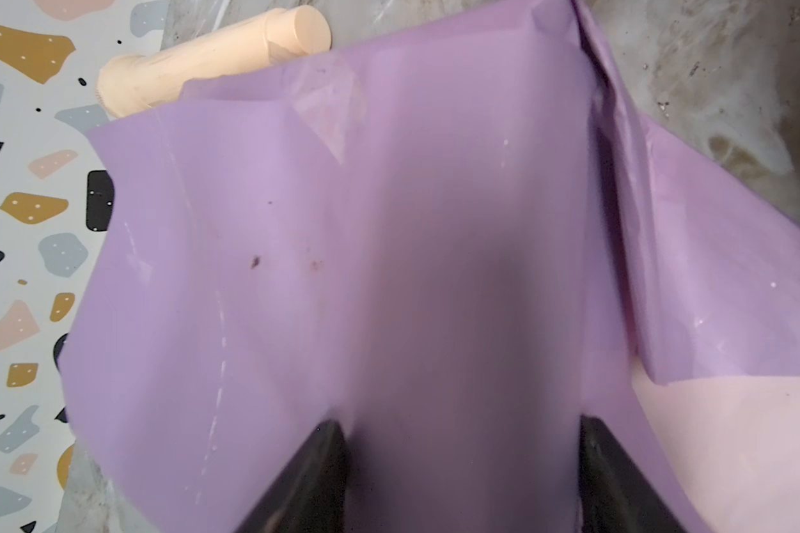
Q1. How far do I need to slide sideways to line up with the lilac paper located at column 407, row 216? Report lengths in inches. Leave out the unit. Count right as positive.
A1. -0.4

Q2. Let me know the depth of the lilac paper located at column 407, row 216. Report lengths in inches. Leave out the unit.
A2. 3.5

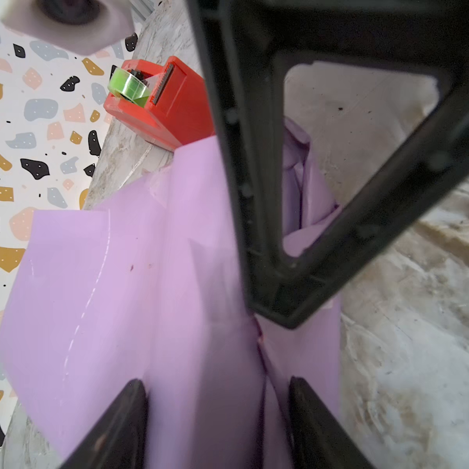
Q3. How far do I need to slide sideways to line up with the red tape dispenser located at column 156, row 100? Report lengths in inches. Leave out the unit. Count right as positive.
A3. -1.9

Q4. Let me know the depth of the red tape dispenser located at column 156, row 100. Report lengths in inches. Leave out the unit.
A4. 8.2

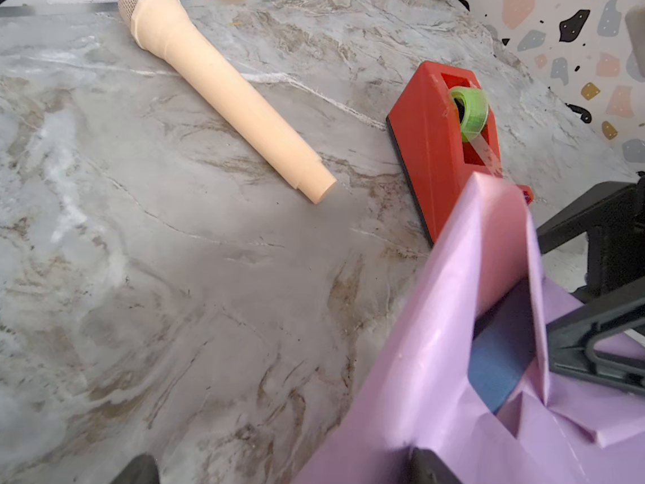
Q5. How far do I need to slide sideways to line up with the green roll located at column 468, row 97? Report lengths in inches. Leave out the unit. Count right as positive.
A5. 6.1

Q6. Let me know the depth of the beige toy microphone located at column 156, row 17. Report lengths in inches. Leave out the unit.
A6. 12.0

